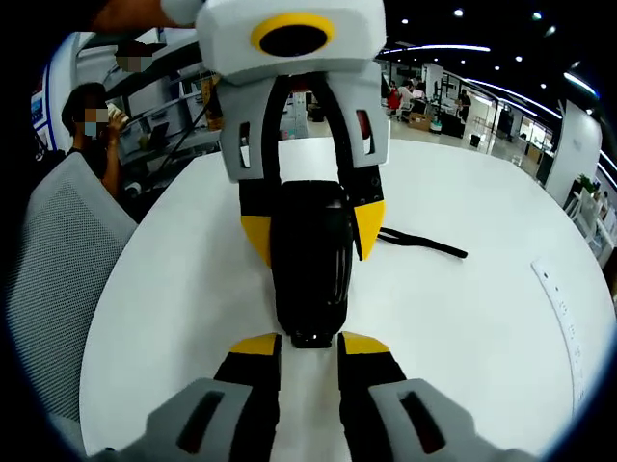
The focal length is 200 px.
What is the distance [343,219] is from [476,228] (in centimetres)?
22.9

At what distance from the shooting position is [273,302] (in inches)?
6.01

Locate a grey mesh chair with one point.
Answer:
(59, 269)

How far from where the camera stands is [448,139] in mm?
3211

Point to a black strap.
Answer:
(423, 242)

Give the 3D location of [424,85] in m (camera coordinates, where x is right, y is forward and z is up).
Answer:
(2.699, 3.264, 3.643)

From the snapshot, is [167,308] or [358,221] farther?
[167,308]

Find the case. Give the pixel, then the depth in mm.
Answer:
(310, 250), 100 mm

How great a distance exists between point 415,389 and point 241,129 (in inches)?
5.73

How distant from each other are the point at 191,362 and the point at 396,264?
0.19 m

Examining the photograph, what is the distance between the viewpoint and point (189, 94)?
0.82m

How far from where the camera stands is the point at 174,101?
2.724 ft

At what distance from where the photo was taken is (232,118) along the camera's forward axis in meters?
0.10

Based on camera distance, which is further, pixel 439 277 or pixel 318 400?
pixel 439 277

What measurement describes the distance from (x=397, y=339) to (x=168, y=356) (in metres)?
0.18

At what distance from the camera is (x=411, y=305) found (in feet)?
0.47

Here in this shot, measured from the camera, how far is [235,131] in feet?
0.33

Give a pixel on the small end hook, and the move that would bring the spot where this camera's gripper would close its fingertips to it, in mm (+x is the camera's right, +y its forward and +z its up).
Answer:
(310, 339), offset (-4, -8, -2)

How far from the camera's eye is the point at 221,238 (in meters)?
0.21

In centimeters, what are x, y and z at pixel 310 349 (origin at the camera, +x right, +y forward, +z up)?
(0.0, 12.4, -7.6)

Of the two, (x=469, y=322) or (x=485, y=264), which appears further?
(x=485, y=264)
